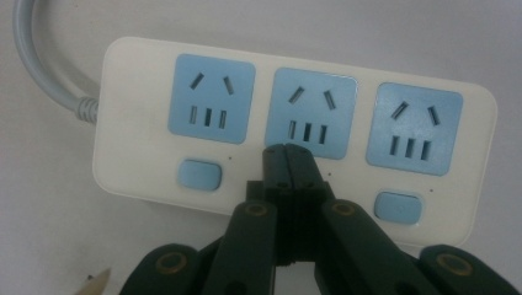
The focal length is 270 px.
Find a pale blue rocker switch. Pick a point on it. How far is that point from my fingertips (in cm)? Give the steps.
Where the fingertips would meet: pixel (281, 163), depth ≈ 11.2 cm
Pale blue rocker switch: pixel (198, 173), depth ≈ 11.3 cm
Ahead = object depth − fingertip depth = 11.3 − 11.2 = 0.1 cm
Right of the fingertips ≈ -3.5 cm
Down from the fingertips ≈ 0.5 cm
Distance = √(ahead² + right² + down²) = √(0.1² + (-3.5)² + 0.5²) = 3.5 cm
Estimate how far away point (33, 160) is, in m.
0.150
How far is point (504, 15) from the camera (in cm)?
13.1
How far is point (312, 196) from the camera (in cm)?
7.4
